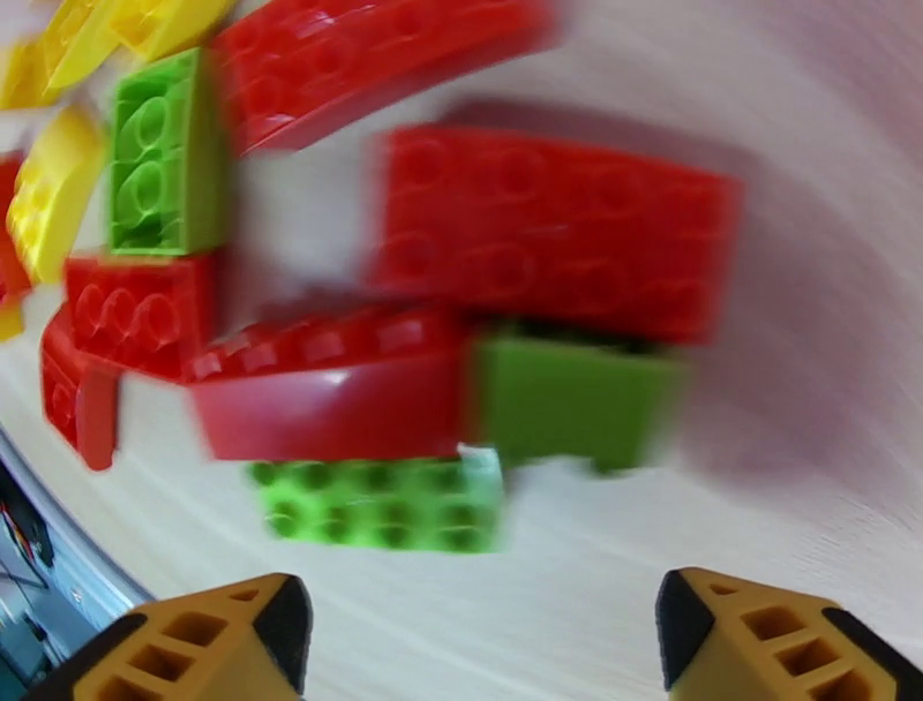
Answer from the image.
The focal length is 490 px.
Prompt: Tell me the sideways distance I'd have to cover to line up with the small green brick at [558, 396]. [centimeters] Reply in plain English.
Response: It's 1.1 cm to the right.

Prompt: What's the planar correction from the current tool axis to the green lego at [171, 144]? [centimeters] Reply in plain English.
Response: Needs 7.0 cm to the left and 9.0 cm up to point at the green lego at [171, 144].

Prompt: How far ahead of your fingertips is the small green brick at [558, 396], counting only the way the gripper faces? [centimeters] Reply in plain English.
Response: About 0.8 cm along the axis.

Prompt: gripper pushed 2 cm where it points... still short of the green lego at [171, 144]? True or false?
Response: true

